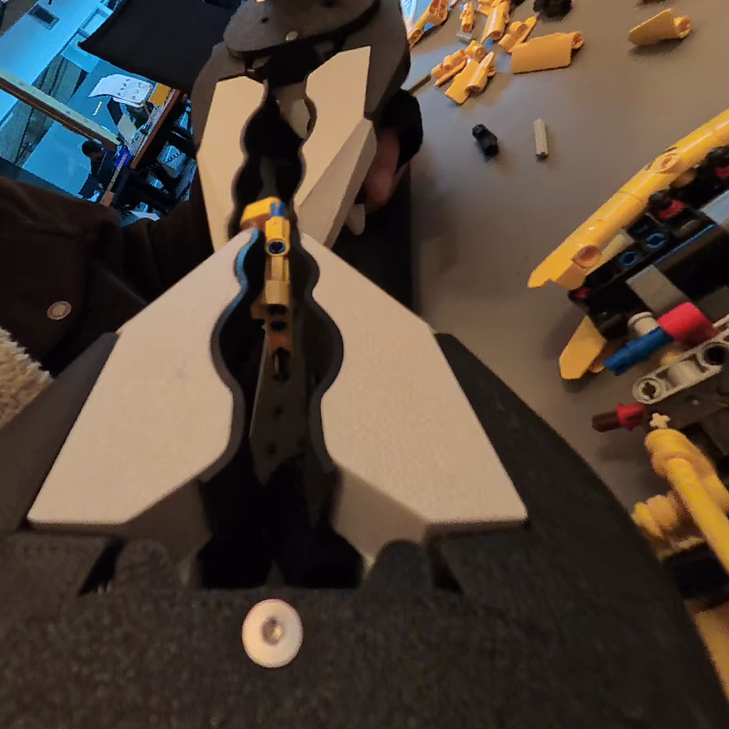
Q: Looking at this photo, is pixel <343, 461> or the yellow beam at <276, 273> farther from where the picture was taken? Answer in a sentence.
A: As for pixel <343, 461> and the yellow beam at <276, 273>, the farther away is the yellow beam at <276, 273>.
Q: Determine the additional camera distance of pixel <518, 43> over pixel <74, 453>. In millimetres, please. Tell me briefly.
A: The extra depth of pixel <518, 43> over pixel <74, 453> is 205 mm.
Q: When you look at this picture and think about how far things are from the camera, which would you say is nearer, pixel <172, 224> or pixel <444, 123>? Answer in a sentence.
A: Out of pixel <172, 224> and pixel <444, 123>, closest to the camera is pixel <444, 123>.
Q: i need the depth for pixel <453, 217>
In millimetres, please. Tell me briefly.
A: The z-distance from the camera to pixel <453, 217> is 267 mm.
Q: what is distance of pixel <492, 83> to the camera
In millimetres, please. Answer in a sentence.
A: Judging by eye, pixel <492, 83> is 284 mm from the camera.
